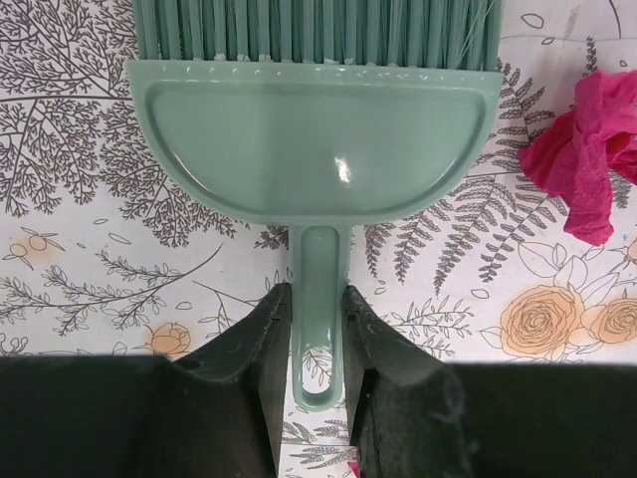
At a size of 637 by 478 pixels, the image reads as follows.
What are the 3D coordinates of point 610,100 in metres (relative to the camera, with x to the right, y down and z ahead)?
(0.091, -0.044, 0.120)

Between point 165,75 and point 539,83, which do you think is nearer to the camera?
point 165,75

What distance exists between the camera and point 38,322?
0.170 m

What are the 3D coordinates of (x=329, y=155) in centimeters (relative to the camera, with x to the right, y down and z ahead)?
(0.3, -3.0, 13.3)

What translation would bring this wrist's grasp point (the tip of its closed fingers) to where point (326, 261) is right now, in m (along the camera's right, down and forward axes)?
(0.005, -0.012, 0.000)

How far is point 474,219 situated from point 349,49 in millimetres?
85

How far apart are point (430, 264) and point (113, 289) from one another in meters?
0.137

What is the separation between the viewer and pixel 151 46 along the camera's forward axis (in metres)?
0.119

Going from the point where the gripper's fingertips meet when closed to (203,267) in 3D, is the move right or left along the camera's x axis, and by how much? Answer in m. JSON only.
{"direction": "left", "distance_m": 0.047}

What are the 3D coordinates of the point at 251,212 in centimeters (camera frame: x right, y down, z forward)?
(-2.4, -1.1, 13.7)

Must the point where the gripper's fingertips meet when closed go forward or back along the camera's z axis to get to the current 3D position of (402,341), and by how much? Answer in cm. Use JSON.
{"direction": "back", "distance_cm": 5.7}

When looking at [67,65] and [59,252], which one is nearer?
[67,65]

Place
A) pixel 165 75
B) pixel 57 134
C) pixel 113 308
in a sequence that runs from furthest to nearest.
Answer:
pixel 113 308 → pixel 57 134 → pixel 165 75

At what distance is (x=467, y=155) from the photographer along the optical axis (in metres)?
0.134

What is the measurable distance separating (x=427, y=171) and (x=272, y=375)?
88 mm

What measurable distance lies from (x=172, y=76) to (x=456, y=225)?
0.120m

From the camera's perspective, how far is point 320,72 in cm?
12.3

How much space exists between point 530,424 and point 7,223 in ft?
0.615

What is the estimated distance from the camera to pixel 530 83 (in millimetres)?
142

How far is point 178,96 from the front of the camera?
0.124 m

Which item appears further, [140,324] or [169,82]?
[140,324]

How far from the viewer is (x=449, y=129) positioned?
13.1 centimetres

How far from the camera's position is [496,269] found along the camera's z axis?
17.1 centimetres

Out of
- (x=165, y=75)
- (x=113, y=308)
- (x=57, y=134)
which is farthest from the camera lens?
(x=113, y=308)

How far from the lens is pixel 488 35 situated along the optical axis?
0.411 feet

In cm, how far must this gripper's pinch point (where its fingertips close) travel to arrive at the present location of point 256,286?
3.2

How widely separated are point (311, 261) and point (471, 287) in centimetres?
7.7
